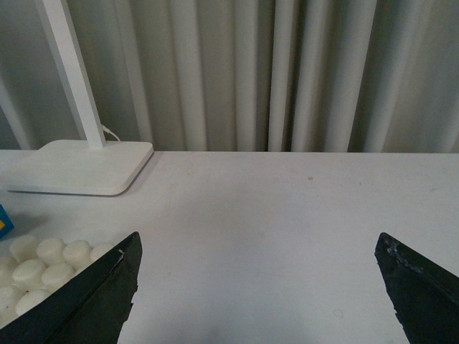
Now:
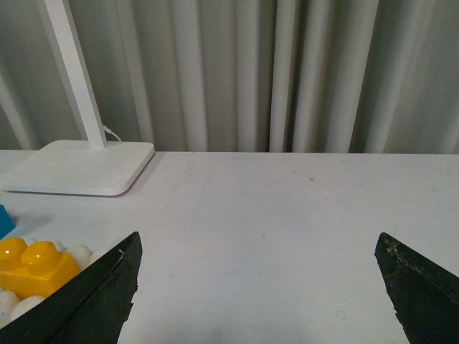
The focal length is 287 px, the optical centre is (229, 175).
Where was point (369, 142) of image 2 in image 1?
[368, 141]
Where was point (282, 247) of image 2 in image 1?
[280, 246]
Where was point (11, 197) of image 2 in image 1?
[11, 197]
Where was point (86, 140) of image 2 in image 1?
[85, 140]
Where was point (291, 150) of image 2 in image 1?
[290, 149]
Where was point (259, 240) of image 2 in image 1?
[258, 239]
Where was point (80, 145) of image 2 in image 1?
[79, 145]
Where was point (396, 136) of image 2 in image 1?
[395, 135]
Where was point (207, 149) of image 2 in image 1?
[206, 148]
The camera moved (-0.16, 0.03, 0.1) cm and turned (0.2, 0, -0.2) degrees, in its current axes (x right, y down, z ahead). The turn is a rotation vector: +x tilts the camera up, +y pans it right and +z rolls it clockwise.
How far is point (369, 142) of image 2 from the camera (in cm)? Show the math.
Same point in image 1: (368, 141)
Lens distortion: small
With the camera's turn undone = (368, 141) rotated by (-0.2, 0, 0.2) degrees = (368, 143)
Disparity in x = 368 - 369 = -1 px, too small to triangulate
Depth by eye: about 54.8 cm
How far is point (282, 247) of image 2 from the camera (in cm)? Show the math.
Same point in image 1: (280, 246)
Lens distortion: small
With the camera's turn undone = (280, 246) rotated by (-0.2, 0, 0.2) degrees = (280, 247)
Disparity in x = 280 - 282 = -2 px, too small to triangulate
Depth by eye: about 33.0 cm
